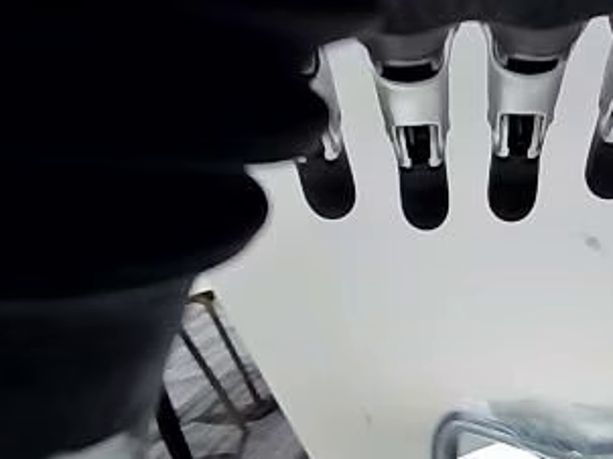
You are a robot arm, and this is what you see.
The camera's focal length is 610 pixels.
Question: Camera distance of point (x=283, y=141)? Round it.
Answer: About 7 cm.

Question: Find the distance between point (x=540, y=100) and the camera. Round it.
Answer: About 14 cm.

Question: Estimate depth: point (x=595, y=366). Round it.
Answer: About 50 cm.

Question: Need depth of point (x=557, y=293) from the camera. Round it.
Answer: About 50 cm.

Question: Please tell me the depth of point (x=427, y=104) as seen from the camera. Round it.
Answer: About 15 cm.

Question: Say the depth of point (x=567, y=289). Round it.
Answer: About 49 cm.

